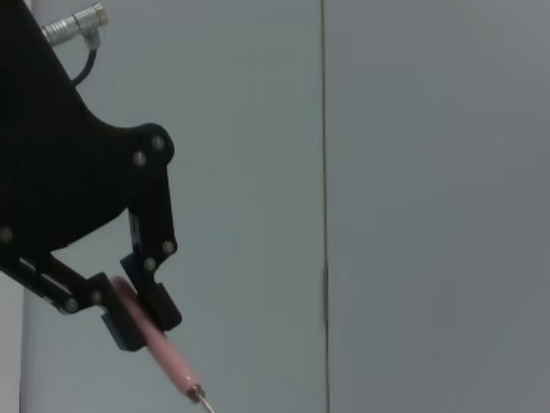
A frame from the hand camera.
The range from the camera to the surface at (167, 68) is 85 cm.
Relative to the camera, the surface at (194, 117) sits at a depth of 83 cm.
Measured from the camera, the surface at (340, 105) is 74 cm away.
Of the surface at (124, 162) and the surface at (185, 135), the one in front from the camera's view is the surface at (124, 162).
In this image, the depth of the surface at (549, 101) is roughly 63 cm.
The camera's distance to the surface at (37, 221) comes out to 29 cm.
